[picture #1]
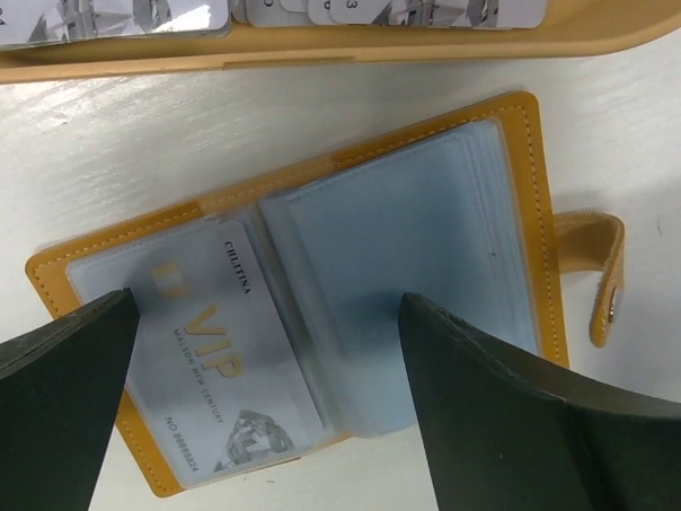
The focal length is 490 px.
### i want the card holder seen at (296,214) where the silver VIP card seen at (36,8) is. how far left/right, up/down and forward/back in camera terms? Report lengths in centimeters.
left: 5.6, up: 4.1 and back: 3.9

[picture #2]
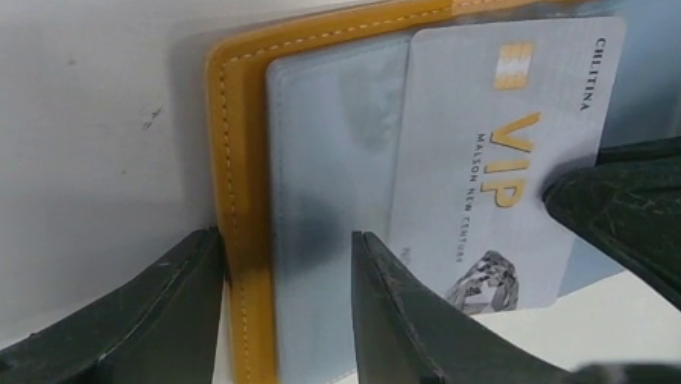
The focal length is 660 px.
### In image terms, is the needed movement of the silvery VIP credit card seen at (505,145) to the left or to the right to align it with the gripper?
left

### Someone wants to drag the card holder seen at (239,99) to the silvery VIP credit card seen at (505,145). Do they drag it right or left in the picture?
right

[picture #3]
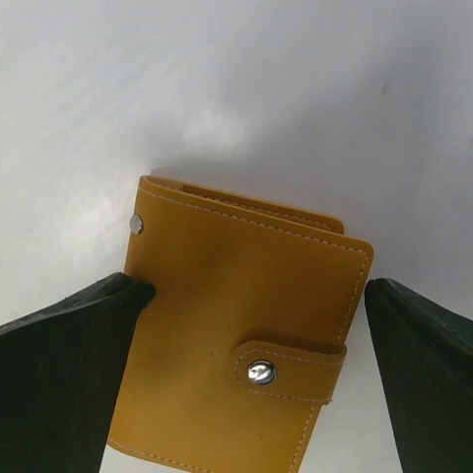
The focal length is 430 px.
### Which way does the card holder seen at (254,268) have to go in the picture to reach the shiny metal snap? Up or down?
down

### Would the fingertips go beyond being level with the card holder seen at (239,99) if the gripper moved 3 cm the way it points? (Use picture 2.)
Yes

